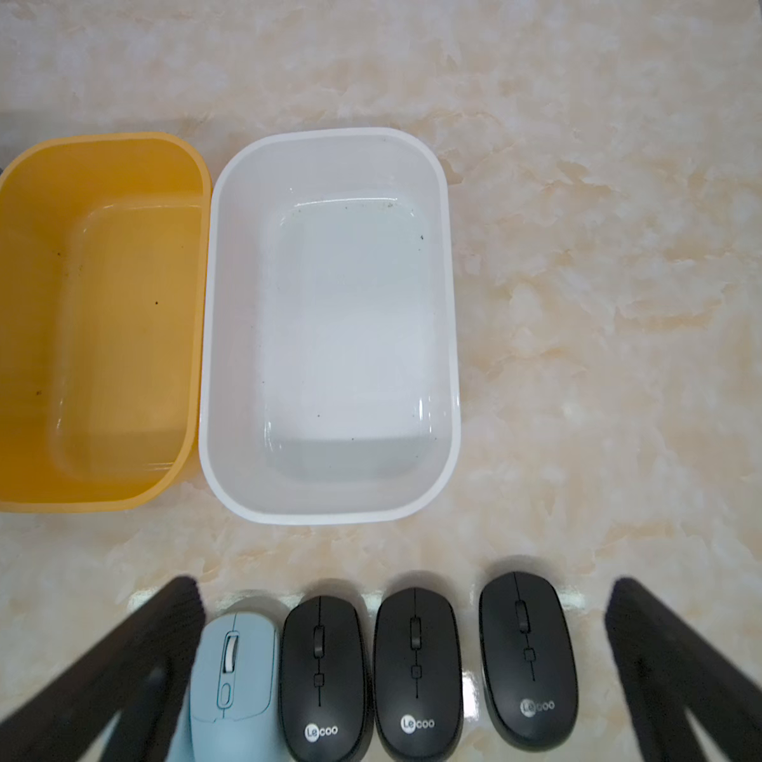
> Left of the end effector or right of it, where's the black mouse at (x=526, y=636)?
Should be right.
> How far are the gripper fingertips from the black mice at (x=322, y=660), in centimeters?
I'd put it at 22.6 cm.
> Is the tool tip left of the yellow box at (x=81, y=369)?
no
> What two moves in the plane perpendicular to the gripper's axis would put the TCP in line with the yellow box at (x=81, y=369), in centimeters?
The alignment correction needed for the yellow box at (x=81, y=369) in gripper coordinates is 26.3 cm to the left and 6.8 cm down.
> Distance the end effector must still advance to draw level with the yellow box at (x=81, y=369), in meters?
The yellow box at (x=81, y=369) is 0.242 m ahead.
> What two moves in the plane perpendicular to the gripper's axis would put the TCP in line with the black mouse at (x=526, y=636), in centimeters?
The gripper should go 7.6 cm to the right and 17.7 cm down.
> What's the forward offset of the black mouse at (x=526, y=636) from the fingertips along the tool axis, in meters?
0.109 m from the fingertips.
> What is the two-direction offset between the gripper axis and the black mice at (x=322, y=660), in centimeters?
In the end effector's frame, pointing the fingers straight at the black mice at (x=322, y=660) calls for a shift of 5.4 cm to the left and 19.4 cm down.
